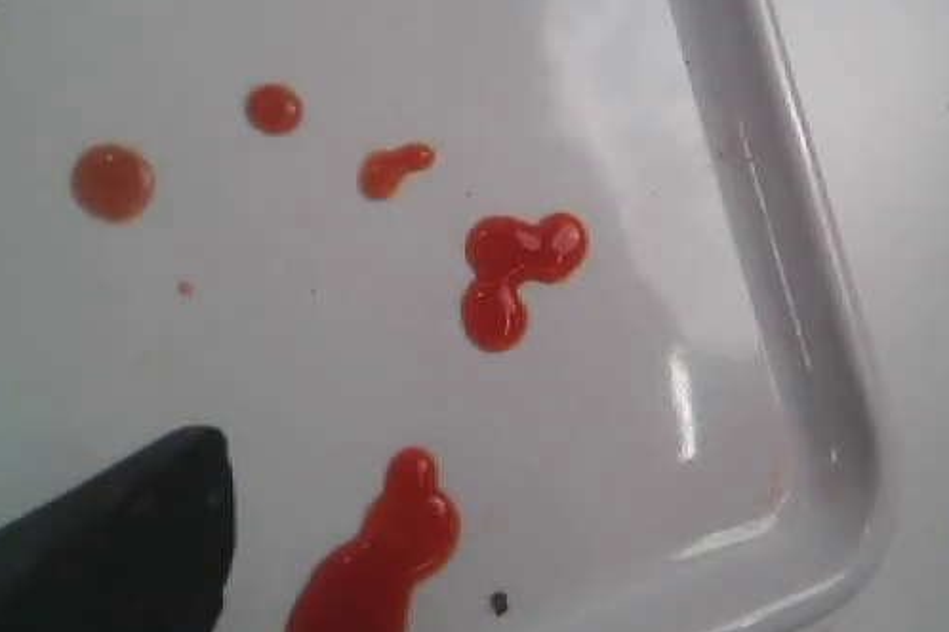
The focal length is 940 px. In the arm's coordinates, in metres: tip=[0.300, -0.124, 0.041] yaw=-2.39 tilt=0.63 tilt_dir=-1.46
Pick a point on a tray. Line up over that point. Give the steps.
Tray: pixel (666, 467)
Where the gripper would land: (487, 492)
Error right in the picture: about 0.035 m
Error up in the picture: about 0.003 m
Picture right, in the arm's axes = (cos(yaw), sin(yaw)) = (cos(-2.39), sin(-2.39)) = (-0.731, -0.683)
Picture up, in the arm's axes = (-sin(yaw), cos(yaw)) = (0.683, -0.731)
Move = error right * picture right + error up * picture up = 0.035 * (-0.731, -0.683) + 0.003 * (0.683, -0.731) = (-0.024, -0.026) m
New position = tip + move = (0.300, -0.124) + (-0.024, -0.026) = (0.276, -0.150) m
Distance to move = sqrt((-0.024)^2 + (-0.026)^2) = 0.035 m
Lined up before the move (within 0.02 m)? 0.035 >= 0.02, so no
